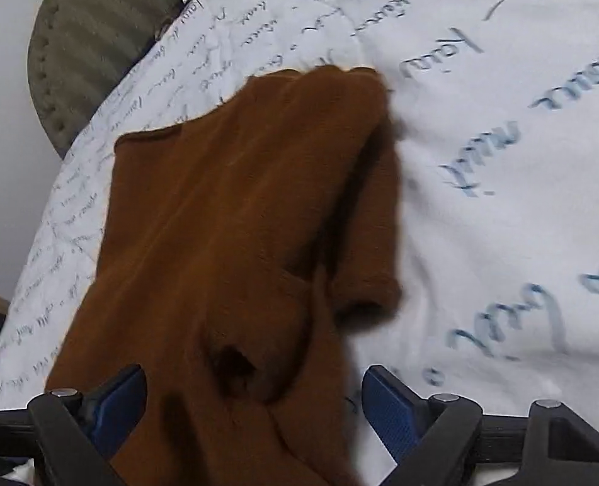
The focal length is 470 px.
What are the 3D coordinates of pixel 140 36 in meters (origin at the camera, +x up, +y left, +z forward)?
(0.557, 0.411, 1.113)

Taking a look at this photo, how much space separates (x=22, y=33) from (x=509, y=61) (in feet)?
4.159

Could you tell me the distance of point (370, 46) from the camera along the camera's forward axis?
23.6cm

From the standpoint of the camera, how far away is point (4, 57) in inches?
39.33

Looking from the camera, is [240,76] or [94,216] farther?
[94,216]

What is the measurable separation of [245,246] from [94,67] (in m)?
1.171

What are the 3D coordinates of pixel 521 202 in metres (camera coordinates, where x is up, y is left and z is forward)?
(0.013, -0.067, 0.130)

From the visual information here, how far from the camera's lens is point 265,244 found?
144mm

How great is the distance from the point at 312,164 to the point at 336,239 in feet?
0.090

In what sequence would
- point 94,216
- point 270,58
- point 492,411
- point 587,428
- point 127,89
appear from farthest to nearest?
point 127,89 → point 94,216 → point 270,58 → point 492,411 → point 587,428

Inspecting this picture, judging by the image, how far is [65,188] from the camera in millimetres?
624

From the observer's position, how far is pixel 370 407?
0.392ft

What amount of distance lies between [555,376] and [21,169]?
4.361 feet

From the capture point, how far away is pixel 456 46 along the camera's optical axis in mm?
187

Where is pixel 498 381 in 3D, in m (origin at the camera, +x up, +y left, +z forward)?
(-0.035, -0.053, 0.112)

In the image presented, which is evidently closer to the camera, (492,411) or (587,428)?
(587,428)

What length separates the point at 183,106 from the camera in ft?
1.416

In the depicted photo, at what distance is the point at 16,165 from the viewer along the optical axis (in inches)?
43.59

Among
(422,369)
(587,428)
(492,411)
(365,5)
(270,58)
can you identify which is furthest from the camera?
(270,58)

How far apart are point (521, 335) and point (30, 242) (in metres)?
1.361

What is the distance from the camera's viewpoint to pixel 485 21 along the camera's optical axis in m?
0.178

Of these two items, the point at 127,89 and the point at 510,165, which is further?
the point at 127,89

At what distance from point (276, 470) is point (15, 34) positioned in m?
1.308
